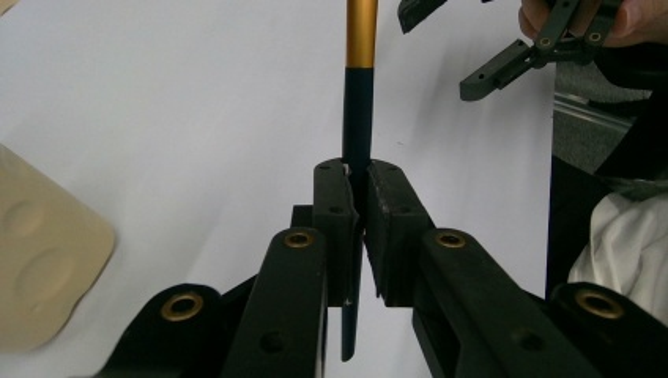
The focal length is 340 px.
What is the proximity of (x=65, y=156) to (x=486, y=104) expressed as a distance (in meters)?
0.34

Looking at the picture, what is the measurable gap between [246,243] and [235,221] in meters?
0.02

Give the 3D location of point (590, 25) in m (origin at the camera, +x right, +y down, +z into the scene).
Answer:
(0.135, -0.086, 0.179)

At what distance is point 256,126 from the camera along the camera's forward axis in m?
0.27

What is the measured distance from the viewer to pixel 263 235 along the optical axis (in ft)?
0.76

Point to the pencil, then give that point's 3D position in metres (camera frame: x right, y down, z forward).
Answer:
(356, 142), at (0.006, -0.012, 0.091)

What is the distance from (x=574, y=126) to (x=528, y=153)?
1026 millimetres

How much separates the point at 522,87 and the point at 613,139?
1037 millimetres

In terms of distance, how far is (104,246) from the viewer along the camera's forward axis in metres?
0.20

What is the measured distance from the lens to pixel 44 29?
0.30 m

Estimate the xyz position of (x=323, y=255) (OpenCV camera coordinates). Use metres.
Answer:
(-0.002, 0.013, 0.067)

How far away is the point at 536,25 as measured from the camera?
20.2 cm

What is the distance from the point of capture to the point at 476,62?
324mm

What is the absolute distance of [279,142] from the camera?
266mm

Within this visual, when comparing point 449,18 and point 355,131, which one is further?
point 449,18

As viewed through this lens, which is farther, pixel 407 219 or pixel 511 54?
pixel 511 54

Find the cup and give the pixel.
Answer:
(43, 260)

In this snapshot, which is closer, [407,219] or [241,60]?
[407,219]

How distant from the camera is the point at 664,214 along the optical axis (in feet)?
0.96
